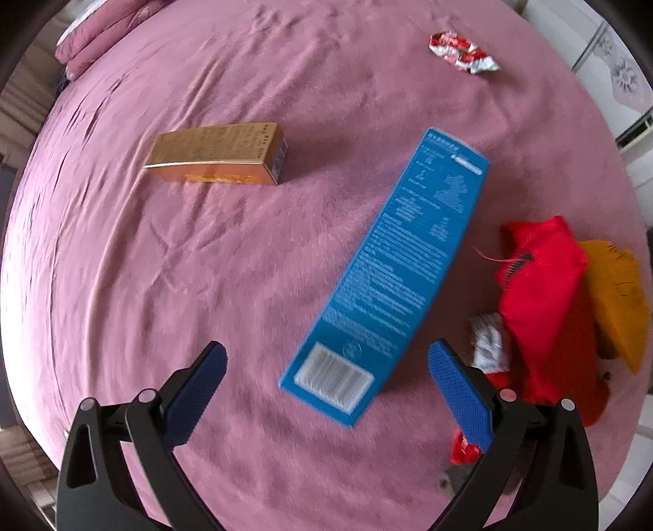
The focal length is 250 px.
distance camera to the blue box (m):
0.118
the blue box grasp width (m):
0.044
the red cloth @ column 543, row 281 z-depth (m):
0.085
